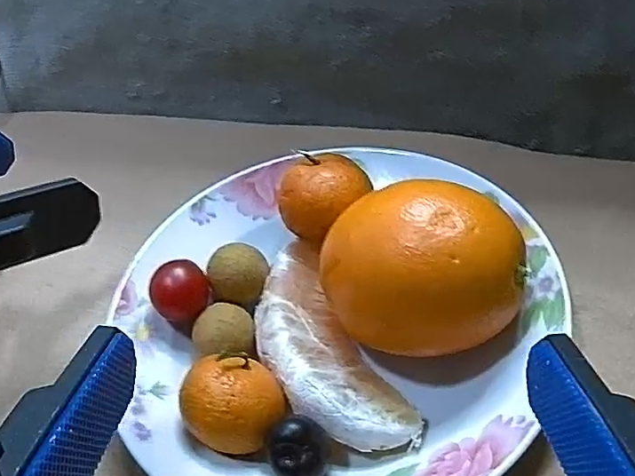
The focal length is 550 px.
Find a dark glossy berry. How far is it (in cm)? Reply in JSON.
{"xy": [297, 452], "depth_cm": 15.6}
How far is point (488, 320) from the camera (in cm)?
17.0
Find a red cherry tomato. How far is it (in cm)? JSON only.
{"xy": [178, 290], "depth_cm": 20.8}
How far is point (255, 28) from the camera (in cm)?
29.1
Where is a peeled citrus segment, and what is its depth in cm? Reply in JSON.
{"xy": [323, 365], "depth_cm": 18.5}
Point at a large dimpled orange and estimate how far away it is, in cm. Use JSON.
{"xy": [423, 265], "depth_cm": 16.8}
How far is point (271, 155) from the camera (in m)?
0.32
